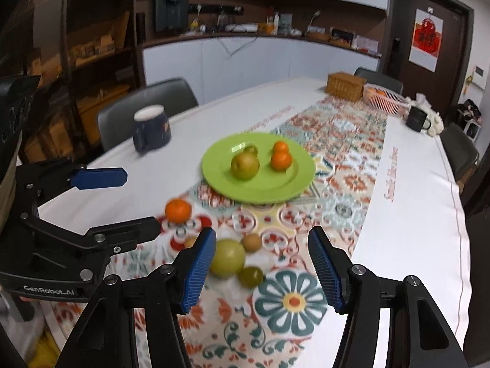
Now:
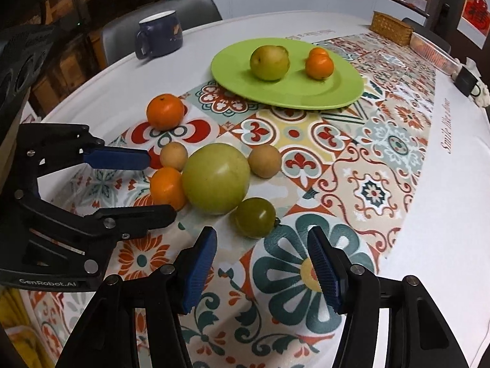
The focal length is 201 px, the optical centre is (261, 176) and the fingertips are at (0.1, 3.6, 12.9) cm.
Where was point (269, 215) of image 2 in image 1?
[259, 273]
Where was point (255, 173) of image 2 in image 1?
[247, 250]
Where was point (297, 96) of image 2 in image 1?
[267, 190]
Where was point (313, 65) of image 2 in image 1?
[276, 162]
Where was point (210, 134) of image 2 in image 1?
[212, 225]
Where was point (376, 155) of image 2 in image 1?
[326, 223]
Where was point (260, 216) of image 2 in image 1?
[254, 274]
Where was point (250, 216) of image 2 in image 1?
[248, 275]
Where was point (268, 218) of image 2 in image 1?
[259, 275]
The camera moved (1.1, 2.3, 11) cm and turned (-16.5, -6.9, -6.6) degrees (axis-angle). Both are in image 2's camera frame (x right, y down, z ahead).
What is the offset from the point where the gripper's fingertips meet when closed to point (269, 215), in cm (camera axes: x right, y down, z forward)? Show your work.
Same point in image 1: (259, 273)
Lens distortion: small
With the camera's turn undone = (259, 273) rotated by (16.5, 6.9, 6.6) degrees = (275, 210)
Shift in x = 275 - 269 = 6 px, too small to triangulate
Depth by eye ≈ 12.9 cm
Right of the camera = (x - centre x) × depth / focal length = (269 - 261) × 12.9 / 201 = 0.5 cm
Down from the camera = (y - centre y) × depth / focal length = (215 - 176) × 12.9 / 201 = 2.5 cm
Offset = (right, down, depth) - fingertips = (0.5, 2.5, 12.9) - (0.1, 3.6, 12.9) = (0.4, -1.1, 0.0) cm
Between the fingers? maybe
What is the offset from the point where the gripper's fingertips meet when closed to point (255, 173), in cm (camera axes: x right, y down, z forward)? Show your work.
Same point in image 1: (247, 250)
Lens distortion: too large to triangulate
Depth by eye ≈ 16.3 cm
Right of the camera = (x - centre x) × depth / focal length = (255 - 261) × 16.3 / 201 = -0.5 cm
Down from the camera = (y - centre y) × depth / focal length = (173 - 176) × 16.3 / 201 = -0.2 cm
Offset = (right, down, depth) - fingertips = (-0.5, -0.2, 16.3) - (0.1, 3.6, 12.9) = (-0.6, -3.8, 3.4) cm
Between the fingers? no
